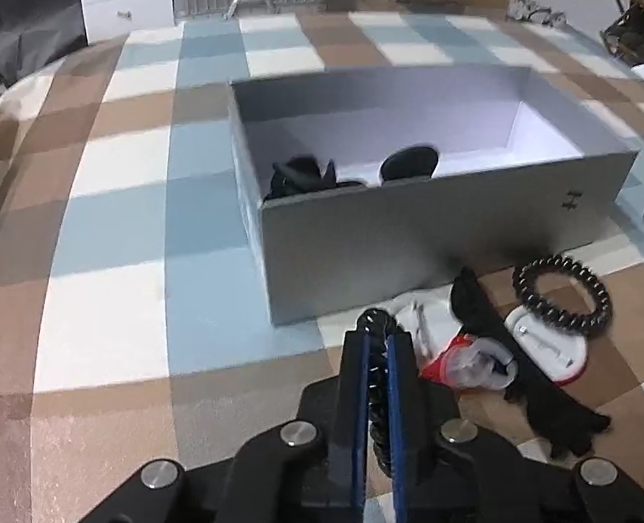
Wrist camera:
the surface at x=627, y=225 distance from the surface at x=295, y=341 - 21.8 centimetres
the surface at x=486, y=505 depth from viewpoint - 6.1 centimetres
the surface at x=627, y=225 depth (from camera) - 23.5 centimetres
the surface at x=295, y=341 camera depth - 18.2 centimetres
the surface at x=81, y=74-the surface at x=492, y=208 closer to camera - The surface at x=492, y=208
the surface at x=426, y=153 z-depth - 19.7 centimetres
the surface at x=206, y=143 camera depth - 27.8 centimetres
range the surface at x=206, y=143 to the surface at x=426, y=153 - 15.1 centimetres
